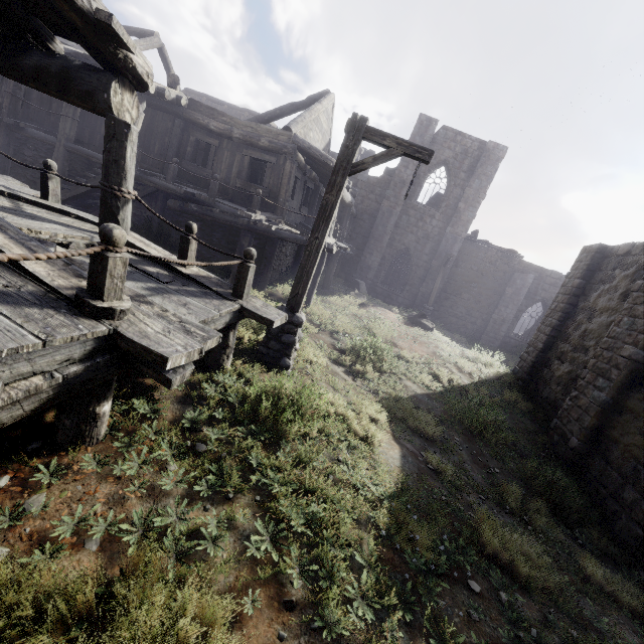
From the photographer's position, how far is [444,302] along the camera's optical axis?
22969 millimetres

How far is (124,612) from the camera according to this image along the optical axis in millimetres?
2053

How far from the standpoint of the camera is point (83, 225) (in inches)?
214

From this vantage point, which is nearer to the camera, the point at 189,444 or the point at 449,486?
the point at 189,444

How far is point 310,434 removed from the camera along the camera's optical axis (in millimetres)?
4617

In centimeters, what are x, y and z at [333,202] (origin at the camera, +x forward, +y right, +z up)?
(572, 21, 212)

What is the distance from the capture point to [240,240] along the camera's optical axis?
35.1 ft

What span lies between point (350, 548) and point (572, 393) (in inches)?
364

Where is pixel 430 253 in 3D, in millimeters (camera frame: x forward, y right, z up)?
(22391, 7522, 4793)

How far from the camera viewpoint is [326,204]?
574 cm

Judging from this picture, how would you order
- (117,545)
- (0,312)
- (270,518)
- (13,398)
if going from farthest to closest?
(270,518) > (117,545) > (0,312) > (13,398)

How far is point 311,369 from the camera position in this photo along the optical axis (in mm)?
6973

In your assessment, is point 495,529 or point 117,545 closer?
point 117,545

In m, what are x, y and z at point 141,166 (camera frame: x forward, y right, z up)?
(12.95, -7.27, 6.25)

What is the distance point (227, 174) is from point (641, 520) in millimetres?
15136

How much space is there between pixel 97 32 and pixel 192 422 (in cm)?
486

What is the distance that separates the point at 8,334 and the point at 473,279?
24.0 m

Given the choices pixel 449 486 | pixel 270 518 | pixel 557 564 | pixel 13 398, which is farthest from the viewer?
pixel 449 486

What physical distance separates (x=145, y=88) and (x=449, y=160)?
21.0m

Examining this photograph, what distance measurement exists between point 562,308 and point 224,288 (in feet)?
41.3

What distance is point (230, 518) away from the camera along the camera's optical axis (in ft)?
9.93

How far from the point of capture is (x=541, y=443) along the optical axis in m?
9.07

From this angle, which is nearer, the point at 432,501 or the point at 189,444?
the point at 189,444
